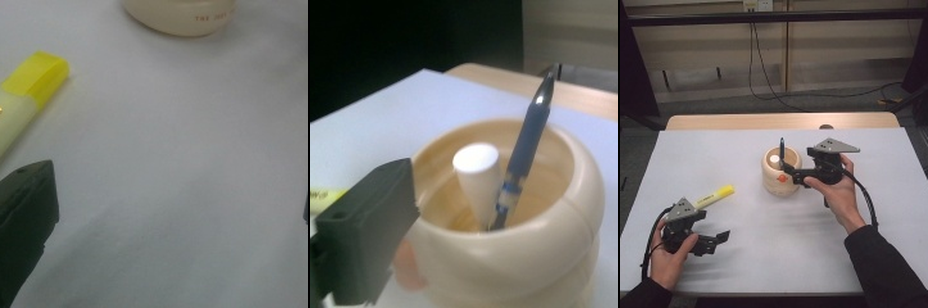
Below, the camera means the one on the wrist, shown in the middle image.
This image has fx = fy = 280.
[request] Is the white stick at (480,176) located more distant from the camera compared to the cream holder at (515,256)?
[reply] Yes.
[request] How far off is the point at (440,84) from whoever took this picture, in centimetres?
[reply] 47.4 cm.
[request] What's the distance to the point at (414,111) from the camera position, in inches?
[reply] 16.3 in.
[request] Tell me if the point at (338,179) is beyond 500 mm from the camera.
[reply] No.
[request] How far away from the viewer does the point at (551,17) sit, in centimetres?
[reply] 140.7 cm.
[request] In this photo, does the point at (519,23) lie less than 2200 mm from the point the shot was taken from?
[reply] Yes.
